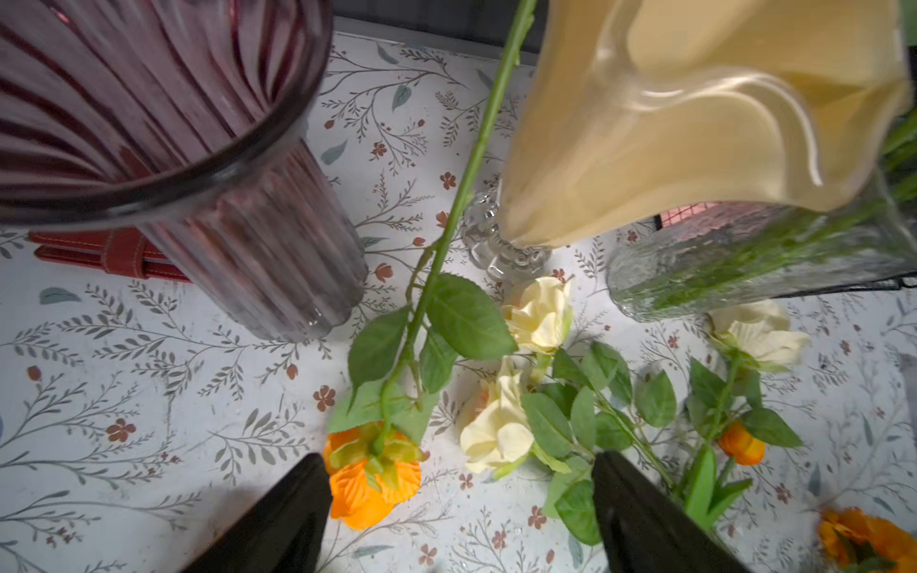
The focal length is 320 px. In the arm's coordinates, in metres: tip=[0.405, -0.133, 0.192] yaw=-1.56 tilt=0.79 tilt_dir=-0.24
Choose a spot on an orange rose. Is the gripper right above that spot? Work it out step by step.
Orange rose: at (740, 444)
Going straight down, the gripper lands at: (413, 425)
Error right in the image ~ 0.304 m
Error up in the image ~ -0.026 m
Image right, in the arm's axes = (cos(yaw), sin(yaw)) = (cos(-1.56), sin(-1.56)) = (0.011, -1.000)
Image up, in the arm's axes = (-sin(yaw), cos(yaw)) = (1.000, 0.011)
Move = error right * image right + error up * image up = 0.304 * (0.011, -1.000) + (-0.026) * (1.000, 0.011) = (-0.023, -0.304) m
Target = tip + move = (0.405, -0.133) + (-0.023, -0.304) = (0.382, -0.437) m
Distance to move = sqrt((-0.023)**2 + (-0.304)**2) = 0.305 m
Lined up (within 0.02 m)? 0.305 >= 0.02, so no
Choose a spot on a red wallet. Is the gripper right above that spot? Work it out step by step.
Red wallet: at (119, 251)
Going straight down, the gripper lands at: (413, 425)
Error right in the image ~ -0.198 m
Error up in the image ~ 0.104 m
Image right, in the arm's axes = (cos(yaw), sin(yaw)) = (cos(-1.56), sin(-1.56)) = (0.011, -1.000)
Image up, in the arm's axes = (-sin(yaw), cos(yaw)) = (1.000, 0.011)
Move = error right * image right + error up * image up = -0.198 * (0.011, -1.000) + 0.104 * (1.000, 0.011) = (0.102, 0.199) m
Target = tip + move = (0.405, -0.133) + (0.102, 0.199) = (0.507, 0.066) m
Distance to move = sqrt(0.102**2 + 0.199**2) = 0.224 m
Lined up (within 0.02 m)? 0.224 >= 0.02, so no
